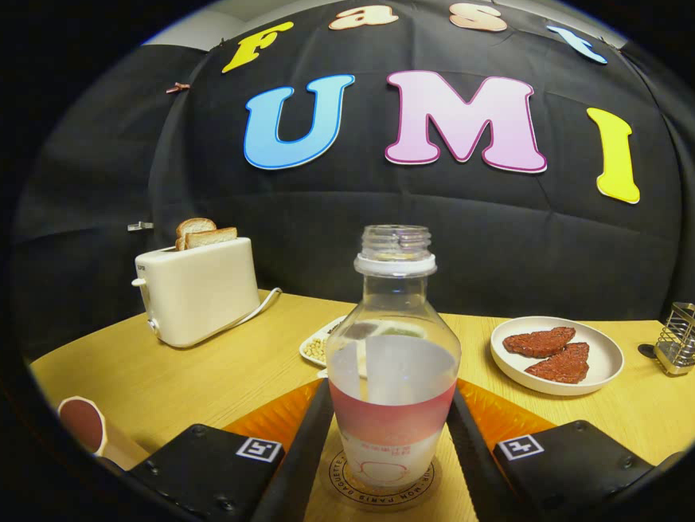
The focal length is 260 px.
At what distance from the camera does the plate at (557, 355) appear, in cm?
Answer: 24 cm
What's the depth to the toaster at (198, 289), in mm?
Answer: 355 mm
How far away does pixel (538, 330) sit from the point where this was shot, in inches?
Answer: 13 in
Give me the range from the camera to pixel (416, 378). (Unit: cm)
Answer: 9 cm
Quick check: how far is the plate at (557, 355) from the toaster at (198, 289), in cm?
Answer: 52 cm
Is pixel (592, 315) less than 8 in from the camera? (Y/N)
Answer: N
